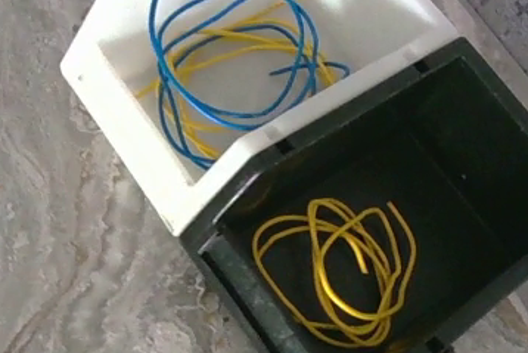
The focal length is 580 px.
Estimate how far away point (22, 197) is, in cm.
32.8
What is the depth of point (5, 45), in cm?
35.8
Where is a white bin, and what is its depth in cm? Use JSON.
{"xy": [103, 61], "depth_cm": 31.0}
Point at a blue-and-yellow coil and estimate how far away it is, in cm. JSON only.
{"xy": [229, 39], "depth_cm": 36.7}
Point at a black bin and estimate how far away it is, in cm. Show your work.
Position in the image: (522, 186)
Endpoints: (251, 336), (526, 112)
Size in pixels = √((526 − 251)² + (336 − 112)²) = 355 px
Physical size ≈ 18.2 cm
Depth = focal length × physical size ÷ size in pixels = 580 × 18.2 ÷ 355 = 29.7 cm
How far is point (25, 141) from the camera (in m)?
0.34
